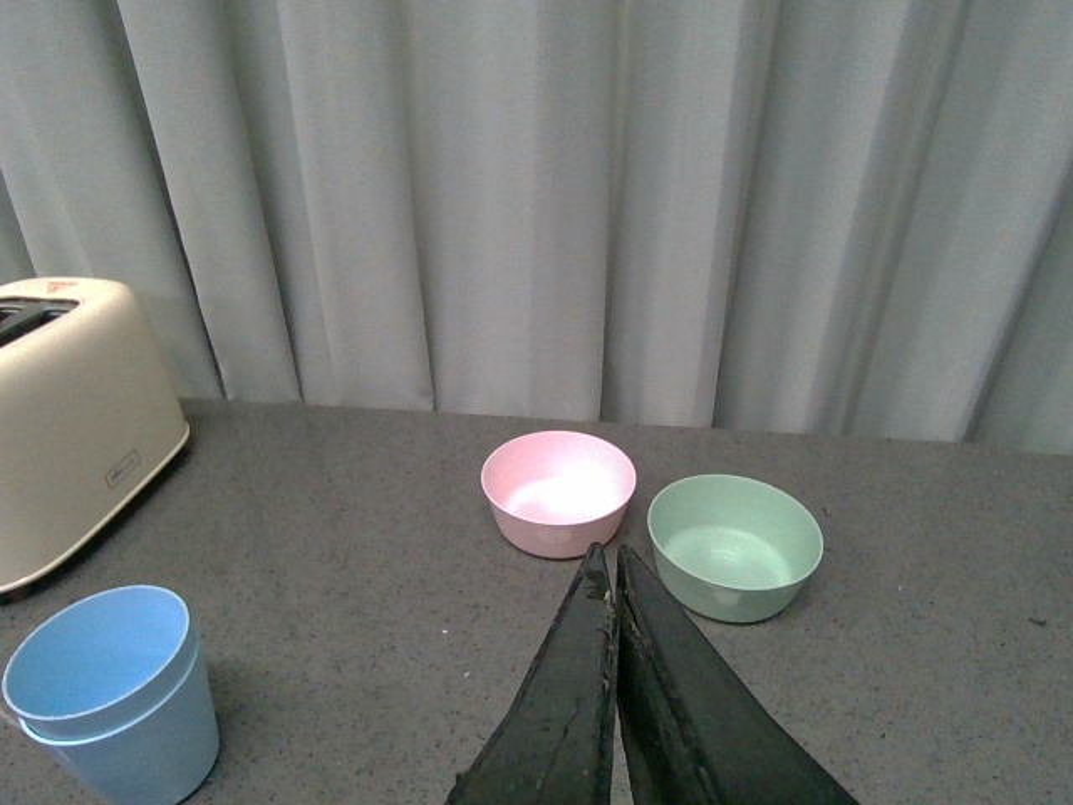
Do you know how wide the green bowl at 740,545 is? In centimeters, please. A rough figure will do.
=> It measures about 12cm.
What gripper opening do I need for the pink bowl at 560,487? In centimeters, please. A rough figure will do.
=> I'd estimate 11cm.
